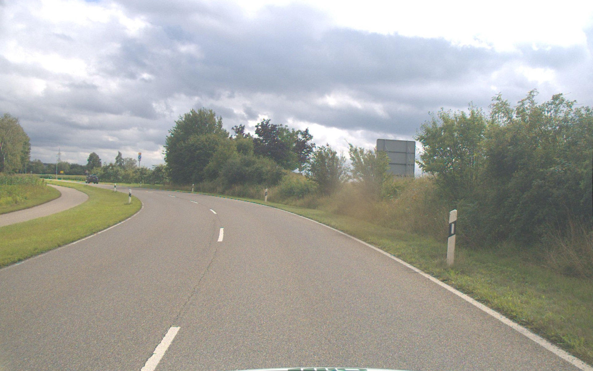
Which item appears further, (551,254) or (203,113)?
(203,113)

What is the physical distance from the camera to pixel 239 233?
15.4 m

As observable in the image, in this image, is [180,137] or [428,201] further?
[180,137]

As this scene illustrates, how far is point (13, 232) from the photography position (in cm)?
1603

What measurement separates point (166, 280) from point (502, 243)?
7.46m

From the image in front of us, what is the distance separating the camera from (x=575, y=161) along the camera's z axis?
10.3 metres

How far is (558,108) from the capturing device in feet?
36.3

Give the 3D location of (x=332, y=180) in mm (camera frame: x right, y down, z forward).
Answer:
(2048, -155, 32374)

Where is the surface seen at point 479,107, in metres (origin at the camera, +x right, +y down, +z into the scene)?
(5.84, -2.36, 16.36)

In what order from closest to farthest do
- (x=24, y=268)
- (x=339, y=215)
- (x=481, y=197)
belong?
1. (x=24, y=268)
2. (x=481, y=197)
3. (x=339, y=215)

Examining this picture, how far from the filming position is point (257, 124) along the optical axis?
2766 inches

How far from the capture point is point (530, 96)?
42.8ft

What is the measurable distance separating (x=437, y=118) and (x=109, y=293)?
1248 centimetres

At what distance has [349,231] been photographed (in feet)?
51.4

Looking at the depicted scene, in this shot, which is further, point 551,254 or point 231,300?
point 551,254

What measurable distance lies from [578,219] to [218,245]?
26.2ft

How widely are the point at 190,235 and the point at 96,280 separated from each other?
23.2 ft

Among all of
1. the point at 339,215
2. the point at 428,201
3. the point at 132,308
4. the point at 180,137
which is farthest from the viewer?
the point at 180,137

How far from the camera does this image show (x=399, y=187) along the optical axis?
79.8 ft

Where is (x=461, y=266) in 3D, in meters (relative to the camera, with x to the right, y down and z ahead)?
(2.87, 1.44, 8.94)

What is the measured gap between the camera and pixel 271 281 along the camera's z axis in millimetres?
7929

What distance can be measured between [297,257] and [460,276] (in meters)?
3.62

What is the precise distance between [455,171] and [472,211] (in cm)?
380
